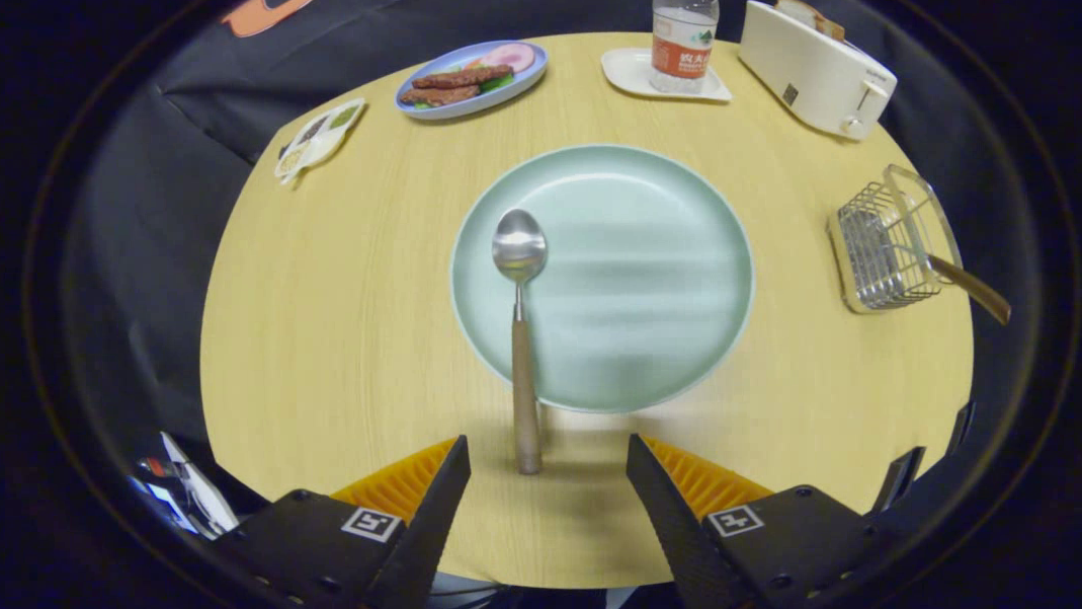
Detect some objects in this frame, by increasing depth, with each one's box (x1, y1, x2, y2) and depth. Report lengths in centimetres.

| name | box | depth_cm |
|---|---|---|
| light green plate | [450, 145, 754, 412] | 21.6 |
| metal spoon | [492, 209, 547, 474] | 23.2 |
| brown sausage | [413, 64, 512, 89] | 27.9 |
| brown sausage | [400, 84, 480, 106] | 28.5 |

